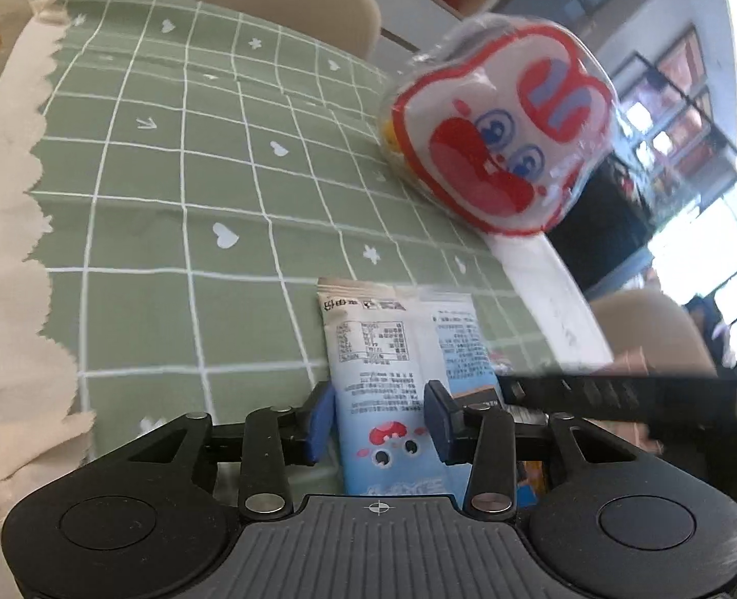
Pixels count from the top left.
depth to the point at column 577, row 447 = 7.2 cm
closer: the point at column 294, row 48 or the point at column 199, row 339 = the point at column 199, row 339
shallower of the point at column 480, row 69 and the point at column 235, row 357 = the point at column 235, row 357
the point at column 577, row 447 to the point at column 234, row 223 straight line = 19.1 cm
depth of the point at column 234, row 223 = 20.0 cm
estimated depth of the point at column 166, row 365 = 13.6 cm
